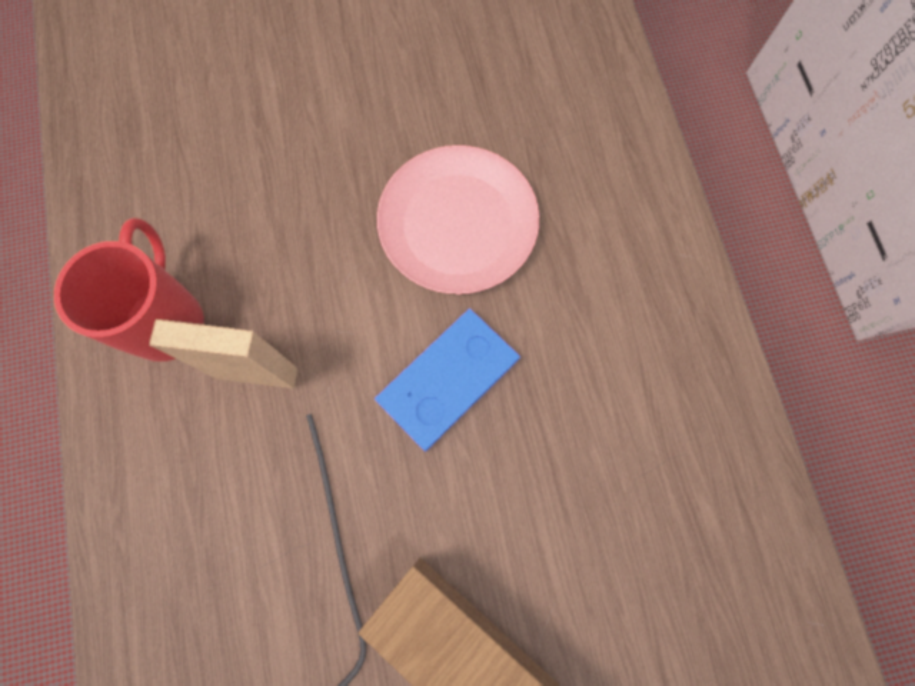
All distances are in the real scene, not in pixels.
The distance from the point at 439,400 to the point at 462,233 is 175 millimetres.
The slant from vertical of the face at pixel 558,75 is 90 degrees.
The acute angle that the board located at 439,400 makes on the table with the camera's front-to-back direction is 47 degrees.
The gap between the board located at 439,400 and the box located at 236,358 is 81 millimetres.
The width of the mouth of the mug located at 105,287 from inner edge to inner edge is 74 millimetres.
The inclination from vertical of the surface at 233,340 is 90 degrees.
